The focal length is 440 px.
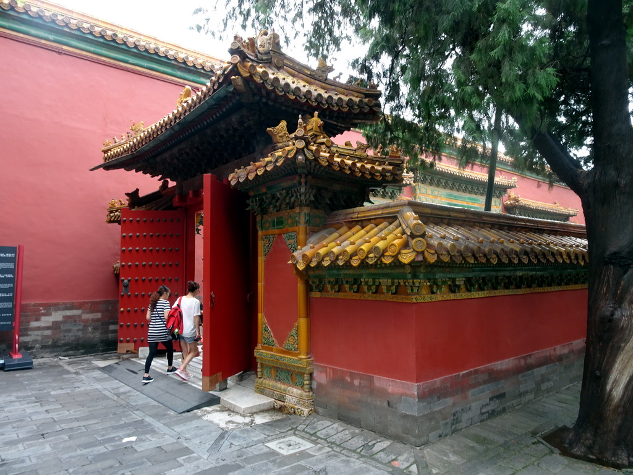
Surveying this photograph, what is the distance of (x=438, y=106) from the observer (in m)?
5.63

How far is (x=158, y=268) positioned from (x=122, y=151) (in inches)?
93.0

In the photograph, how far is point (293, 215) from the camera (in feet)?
18.0

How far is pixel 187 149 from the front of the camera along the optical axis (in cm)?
749

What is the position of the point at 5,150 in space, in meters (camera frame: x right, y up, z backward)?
(-6.48, 1.81, -9.19)

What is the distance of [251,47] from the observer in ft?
17.3

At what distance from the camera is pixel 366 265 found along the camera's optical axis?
4434 millimetres

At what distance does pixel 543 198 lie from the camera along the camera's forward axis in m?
21.8

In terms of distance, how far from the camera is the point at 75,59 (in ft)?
33.3

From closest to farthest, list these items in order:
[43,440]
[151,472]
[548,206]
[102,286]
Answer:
[151,472] < [43,440] < [102,286] < [548,206]

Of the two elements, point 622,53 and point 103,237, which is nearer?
point 622,53

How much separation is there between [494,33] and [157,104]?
30.1 ft

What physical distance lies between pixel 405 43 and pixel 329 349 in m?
4.23

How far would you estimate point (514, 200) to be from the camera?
714 inches

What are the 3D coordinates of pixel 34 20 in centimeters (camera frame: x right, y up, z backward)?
(-608, 468, -950)

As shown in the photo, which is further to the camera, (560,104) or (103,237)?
(103,237)

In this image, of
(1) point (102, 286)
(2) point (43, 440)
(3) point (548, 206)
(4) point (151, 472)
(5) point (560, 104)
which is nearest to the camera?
(4) point (151, 472)

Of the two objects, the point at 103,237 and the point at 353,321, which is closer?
the point at 353,321

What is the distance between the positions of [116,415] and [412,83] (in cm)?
554

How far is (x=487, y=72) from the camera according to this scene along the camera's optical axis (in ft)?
15.0

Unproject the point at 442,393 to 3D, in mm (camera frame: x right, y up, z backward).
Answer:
(1295, -1599, -4516)

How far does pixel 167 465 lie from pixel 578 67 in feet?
21.2

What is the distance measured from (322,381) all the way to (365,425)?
2.45 ft
